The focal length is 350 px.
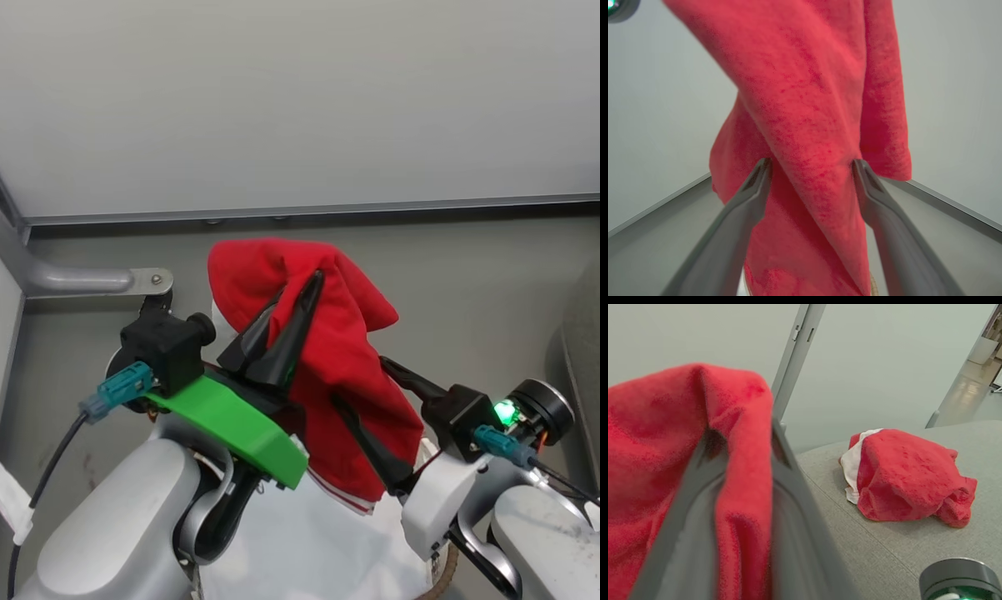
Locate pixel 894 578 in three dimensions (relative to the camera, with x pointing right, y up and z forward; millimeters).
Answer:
(106, -153, 483)

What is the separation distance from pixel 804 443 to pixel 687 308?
0.58 metres

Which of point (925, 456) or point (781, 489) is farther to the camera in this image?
point (925, 456)

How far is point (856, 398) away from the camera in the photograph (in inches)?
43.12

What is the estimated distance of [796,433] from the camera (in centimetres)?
99.1

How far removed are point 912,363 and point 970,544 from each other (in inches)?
31.05

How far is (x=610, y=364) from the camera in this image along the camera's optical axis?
1.654 ft

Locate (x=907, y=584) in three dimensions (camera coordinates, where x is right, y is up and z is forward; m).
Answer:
(0.120, -0.157, 0.477)

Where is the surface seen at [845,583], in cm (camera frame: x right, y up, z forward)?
(0.7, -2.3, 6.7)

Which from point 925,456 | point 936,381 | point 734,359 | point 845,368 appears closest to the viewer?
point 925,456

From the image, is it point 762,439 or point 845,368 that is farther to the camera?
point 845,368

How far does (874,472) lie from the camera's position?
52.3 cm

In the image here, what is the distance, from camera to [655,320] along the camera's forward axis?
0.52 m

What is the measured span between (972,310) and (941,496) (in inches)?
40.72

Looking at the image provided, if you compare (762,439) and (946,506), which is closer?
(762,439)

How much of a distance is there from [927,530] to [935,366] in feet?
3.05

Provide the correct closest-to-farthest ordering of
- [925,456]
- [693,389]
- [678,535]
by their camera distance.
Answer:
[678,535] → [693,389] → [925,456]

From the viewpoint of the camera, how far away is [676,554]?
63 mm

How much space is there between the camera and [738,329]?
65.0 cm

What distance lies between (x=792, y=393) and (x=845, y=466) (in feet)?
1.25

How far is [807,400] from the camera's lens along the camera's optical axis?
942 millimetres

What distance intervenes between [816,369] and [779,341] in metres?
0.17

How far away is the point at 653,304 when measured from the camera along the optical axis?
50.0cm
